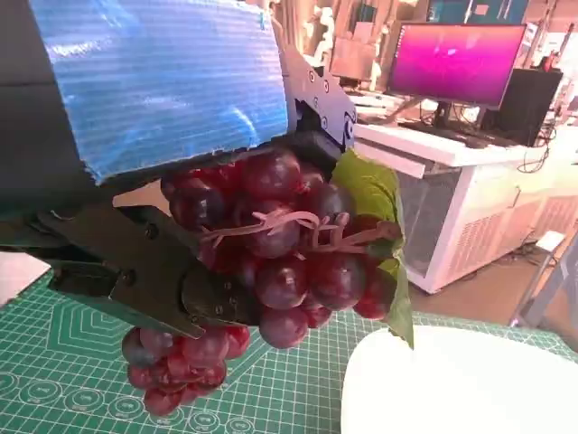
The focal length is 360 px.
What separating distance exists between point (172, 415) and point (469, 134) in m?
1.680

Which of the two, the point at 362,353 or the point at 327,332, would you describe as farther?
the point at 327,332

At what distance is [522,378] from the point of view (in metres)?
0.297

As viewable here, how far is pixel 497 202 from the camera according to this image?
1.701 m

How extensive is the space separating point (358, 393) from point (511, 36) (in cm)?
165.4

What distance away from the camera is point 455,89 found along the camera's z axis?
1.582 m

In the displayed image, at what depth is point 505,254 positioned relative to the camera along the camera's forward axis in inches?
82.64

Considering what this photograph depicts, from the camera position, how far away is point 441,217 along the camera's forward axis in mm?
1574

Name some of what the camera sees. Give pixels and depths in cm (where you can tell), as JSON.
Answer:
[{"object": "pink-lit monitor", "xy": [456, 63], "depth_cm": 156.0}, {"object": "plate", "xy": [461, 381], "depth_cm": 30.2}, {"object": "blue tape", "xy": [163, 73]}, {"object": "mat", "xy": [54, 363], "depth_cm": 27.8}]

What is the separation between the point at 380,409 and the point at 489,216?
5.597 ft

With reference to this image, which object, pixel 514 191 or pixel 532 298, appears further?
pixel 514 191

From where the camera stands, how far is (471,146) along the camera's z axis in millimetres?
1383

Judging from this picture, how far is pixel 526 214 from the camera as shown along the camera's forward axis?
2.026m

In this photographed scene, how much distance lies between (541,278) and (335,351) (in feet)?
2.848

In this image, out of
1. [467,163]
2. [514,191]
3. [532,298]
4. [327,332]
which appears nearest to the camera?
[327,332]

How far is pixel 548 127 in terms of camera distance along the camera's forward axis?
1642 mm

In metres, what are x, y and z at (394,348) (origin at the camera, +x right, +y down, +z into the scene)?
(0.085, 0.103, 0.282)

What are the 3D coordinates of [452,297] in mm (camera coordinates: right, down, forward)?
(776, 367, 1665)
